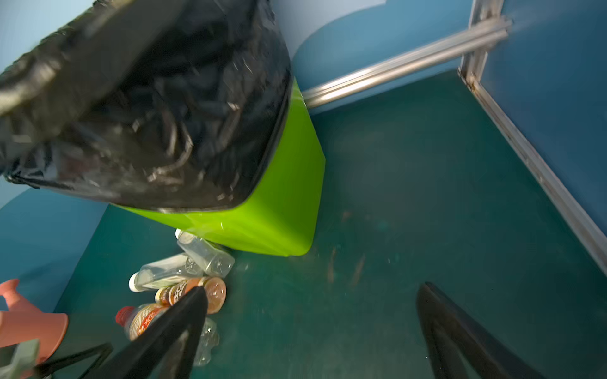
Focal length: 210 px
The lateral shift required before the jaws line up with the bin located at (279,203) is 31 mm left.
The remaining forward travel before the fingers are even with the bin located at (279,203) is 182 mm.
